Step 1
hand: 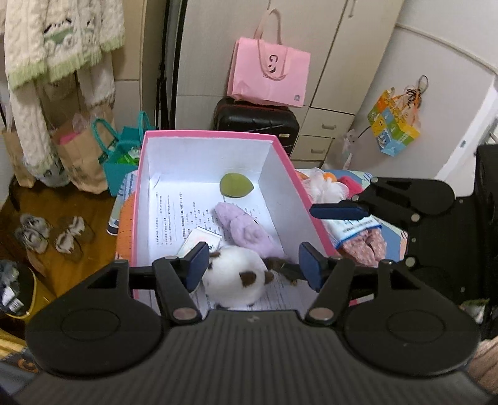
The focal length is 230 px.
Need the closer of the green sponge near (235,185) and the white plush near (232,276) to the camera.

the white plush

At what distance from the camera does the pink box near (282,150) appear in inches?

roughly 13.6 inches

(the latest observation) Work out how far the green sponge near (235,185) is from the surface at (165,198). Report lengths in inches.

roughly 4.7 inches

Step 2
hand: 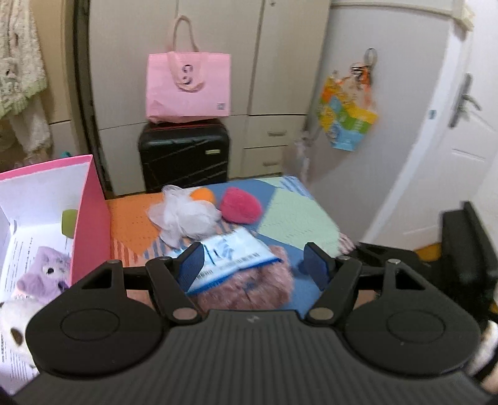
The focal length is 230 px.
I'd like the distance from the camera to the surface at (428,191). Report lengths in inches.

roughly 30.6 inches

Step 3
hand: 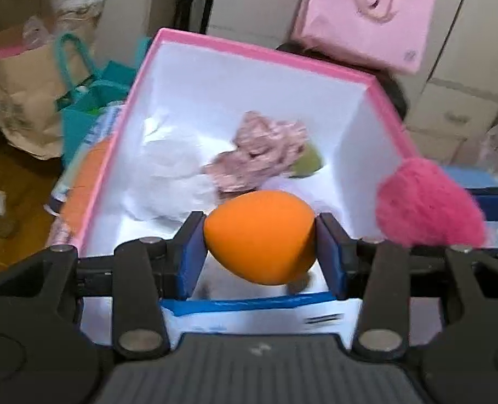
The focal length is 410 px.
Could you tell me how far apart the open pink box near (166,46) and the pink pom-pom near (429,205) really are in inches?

roughly 10.4 inches

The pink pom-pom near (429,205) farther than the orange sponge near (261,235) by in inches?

roughly 1.1 inches

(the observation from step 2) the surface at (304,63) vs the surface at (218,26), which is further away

the surface at (304,63)

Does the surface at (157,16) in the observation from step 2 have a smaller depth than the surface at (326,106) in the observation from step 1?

yes

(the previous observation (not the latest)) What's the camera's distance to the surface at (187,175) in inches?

roughly 34.3 inches

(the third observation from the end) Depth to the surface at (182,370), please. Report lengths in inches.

roughly 1.5 inches

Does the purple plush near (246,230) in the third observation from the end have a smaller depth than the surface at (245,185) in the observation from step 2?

yes

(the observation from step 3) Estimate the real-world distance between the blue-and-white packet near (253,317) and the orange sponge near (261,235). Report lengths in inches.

roughly 3.2 inches

